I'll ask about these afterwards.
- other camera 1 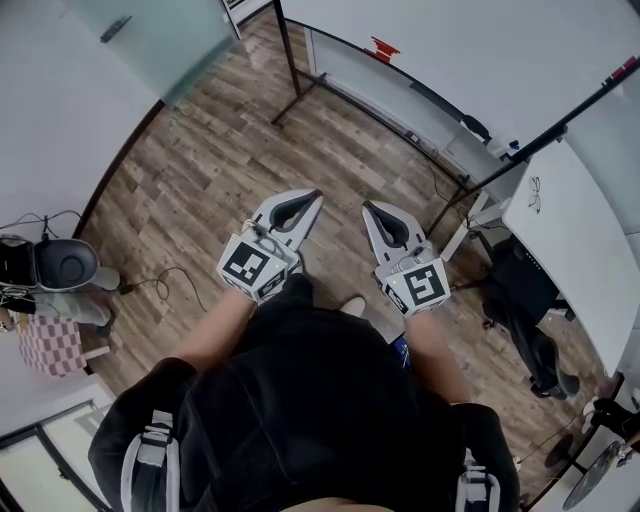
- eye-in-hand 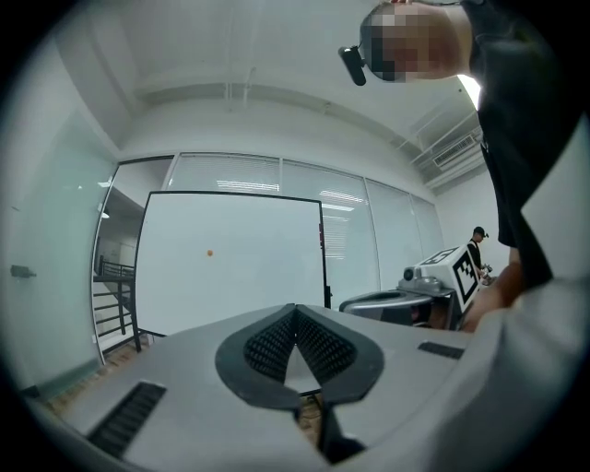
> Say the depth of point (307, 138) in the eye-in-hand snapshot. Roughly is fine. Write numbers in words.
One hundred fifty-four centimetres.
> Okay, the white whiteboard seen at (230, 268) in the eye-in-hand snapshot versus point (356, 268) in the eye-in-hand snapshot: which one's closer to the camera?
The white whiteboard seen at (230, 268) in the eye-in-hand snapshot.
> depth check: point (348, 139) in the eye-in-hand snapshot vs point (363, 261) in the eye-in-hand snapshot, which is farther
Point (348, 139) in the eye-in-hand snapshot.
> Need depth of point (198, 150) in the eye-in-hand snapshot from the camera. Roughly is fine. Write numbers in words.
One hundred thirteen centimetres.
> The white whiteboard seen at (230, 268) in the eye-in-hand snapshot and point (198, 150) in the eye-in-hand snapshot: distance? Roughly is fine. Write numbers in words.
One hundred thirty centimetres.
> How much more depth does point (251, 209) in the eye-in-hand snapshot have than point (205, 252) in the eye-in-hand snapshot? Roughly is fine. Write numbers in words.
Twelve centimetres.
